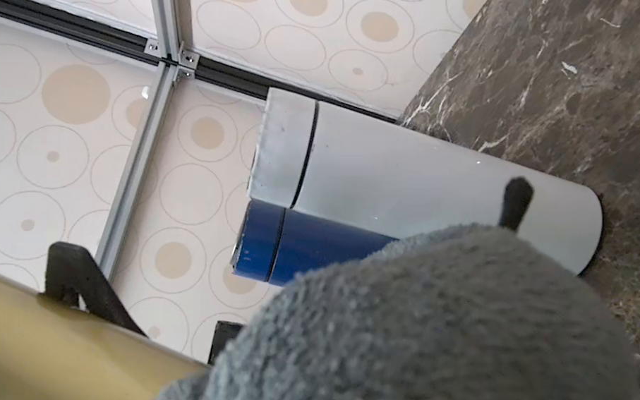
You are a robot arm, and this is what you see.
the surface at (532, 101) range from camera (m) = 0.418
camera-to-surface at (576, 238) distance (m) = 0.290
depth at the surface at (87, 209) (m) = 0.785
